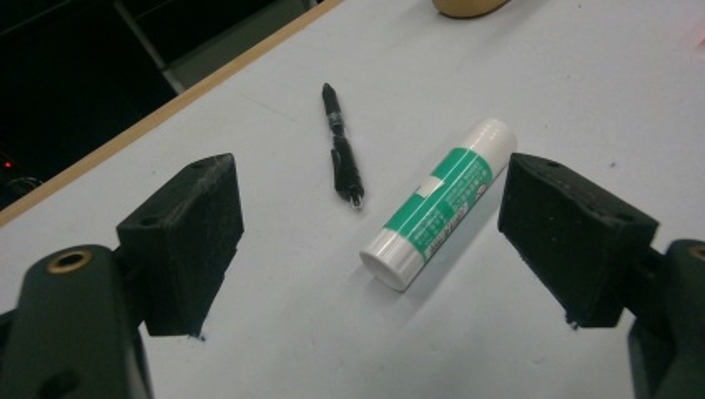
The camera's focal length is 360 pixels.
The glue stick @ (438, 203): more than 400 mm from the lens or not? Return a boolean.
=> false
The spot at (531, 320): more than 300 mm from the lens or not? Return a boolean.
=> false
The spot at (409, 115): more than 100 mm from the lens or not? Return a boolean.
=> true
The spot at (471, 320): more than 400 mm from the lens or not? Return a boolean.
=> false
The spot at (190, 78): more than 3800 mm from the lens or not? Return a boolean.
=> false
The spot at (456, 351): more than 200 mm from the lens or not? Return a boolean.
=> false
